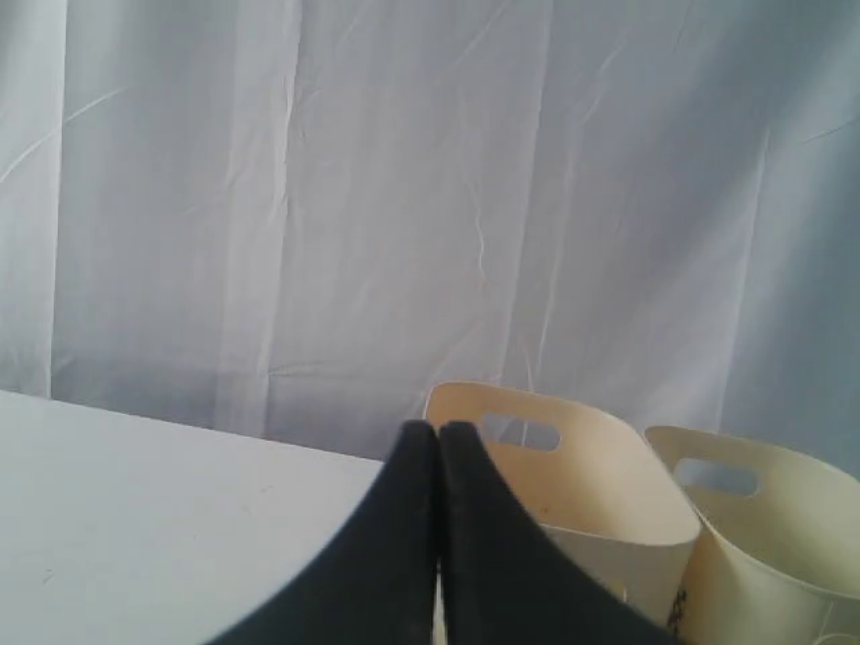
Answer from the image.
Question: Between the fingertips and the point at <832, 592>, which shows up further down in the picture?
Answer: In the picture, the point at <832, 592> appears further down.

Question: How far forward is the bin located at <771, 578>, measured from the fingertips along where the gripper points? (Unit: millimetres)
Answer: 186 mm from the fingertips.

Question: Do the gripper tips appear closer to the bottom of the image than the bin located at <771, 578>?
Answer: No.

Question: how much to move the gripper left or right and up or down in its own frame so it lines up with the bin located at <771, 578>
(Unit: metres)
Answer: It's 0.19 m right and 0.20 m down.

